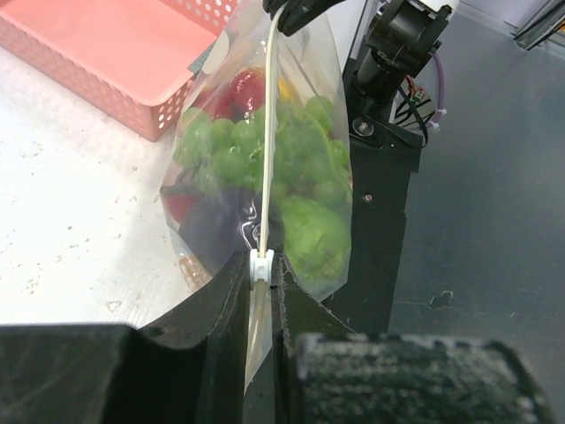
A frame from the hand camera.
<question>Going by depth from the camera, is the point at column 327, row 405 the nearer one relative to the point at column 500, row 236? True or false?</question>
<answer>true</answer>
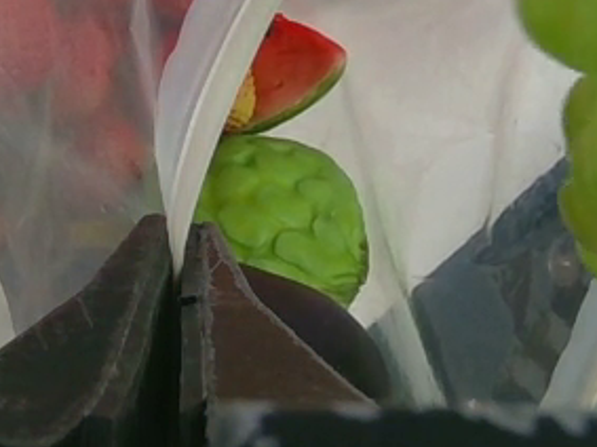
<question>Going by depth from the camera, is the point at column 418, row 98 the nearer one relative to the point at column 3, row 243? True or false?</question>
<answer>false</answer>
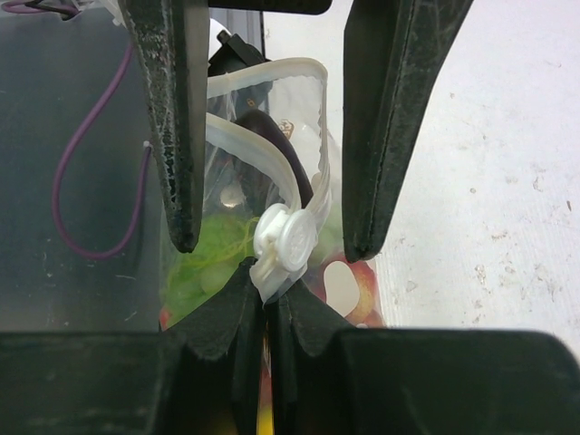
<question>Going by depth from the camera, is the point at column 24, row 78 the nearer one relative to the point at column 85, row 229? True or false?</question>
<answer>false</answer>
